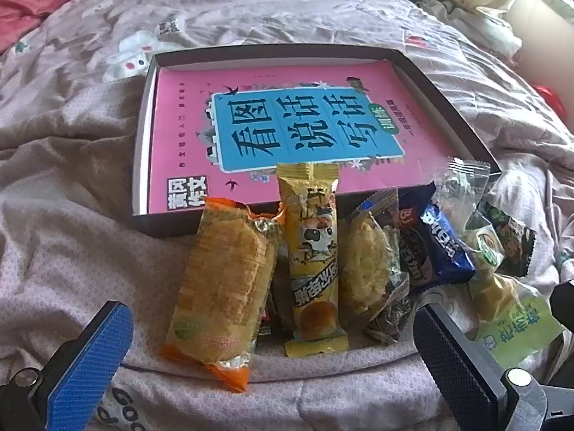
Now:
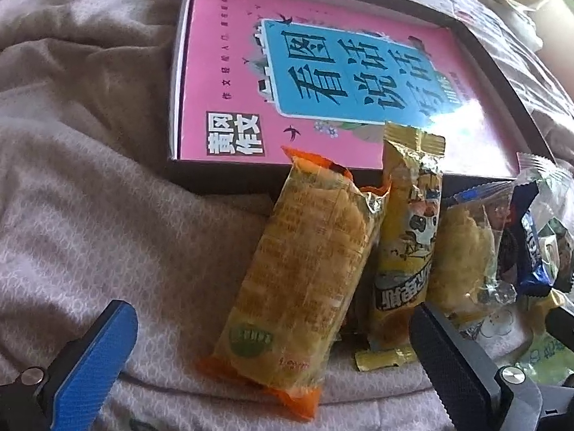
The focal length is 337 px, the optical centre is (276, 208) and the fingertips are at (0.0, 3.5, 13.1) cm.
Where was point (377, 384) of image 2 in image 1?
[299, 366]
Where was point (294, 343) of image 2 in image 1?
[214, 327]
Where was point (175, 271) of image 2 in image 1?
[145, 291]
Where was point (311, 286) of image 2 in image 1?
[221, 286]
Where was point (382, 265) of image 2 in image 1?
[291, 271]
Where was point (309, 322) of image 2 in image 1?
[222, 312]
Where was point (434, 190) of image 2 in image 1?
[324, 207]
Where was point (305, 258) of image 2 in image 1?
[216, 268]
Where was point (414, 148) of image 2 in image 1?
[306, 178]
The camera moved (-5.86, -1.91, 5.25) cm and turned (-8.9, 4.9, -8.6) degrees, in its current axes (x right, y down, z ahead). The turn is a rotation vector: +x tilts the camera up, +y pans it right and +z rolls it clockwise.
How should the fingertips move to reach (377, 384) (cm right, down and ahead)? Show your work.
Match in image 1: (299, 366)
Lens distortion: too large to triangulate
Estimated depth ≈ 13.2 cm
Right of the camera ≈ 4.6 cm
Down from the camera ≈ 8.0 cm
From the fingertips = (right, down, depth) − fingertips = (4.6, 8.0, 13.2) − (0.0, 3.5, 13.1) = (4.6, 4.5, 0.1) cm
Between the fingers? no
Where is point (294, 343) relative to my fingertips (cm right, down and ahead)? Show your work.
Match in image 1: (214, 327)
Lens distortion: small
With the camera's turn undone = (214, 327) rotated by (8.9, -4.9, 8.6) degrees = (174, 260)
Disparity in x = 174 − 294 = -120 px
Pixels from centre = 174 − 276 = -102 px
Depth = (focal length × move right − pixels from centre × move ahead) / disparity = (337 × (-5.86) − (-102) × 5.25) / (-120) = (-1974.82 − (-535.5)) / (-120) = -1439.32 / (-120) = 12.0 cm
Right of the camera ≈ 0.7 cm
Down from the camera ≈ 5.1 cm
From the fingertips = (right, down, depth) − fingertips = (0.7, 5.1, 12.0) − (0.0, 3.5, 13.1) = (0.7, 1.6, -1.1) cm
Between the fingers? maybe
